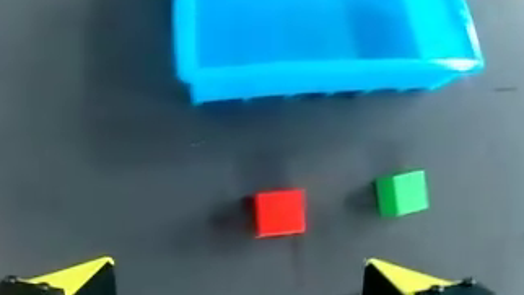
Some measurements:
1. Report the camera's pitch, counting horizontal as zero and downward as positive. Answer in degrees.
77°
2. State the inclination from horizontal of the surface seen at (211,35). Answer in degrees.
2°
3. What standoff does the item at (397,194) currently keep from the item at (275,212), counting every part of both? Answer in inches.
2.7 inches
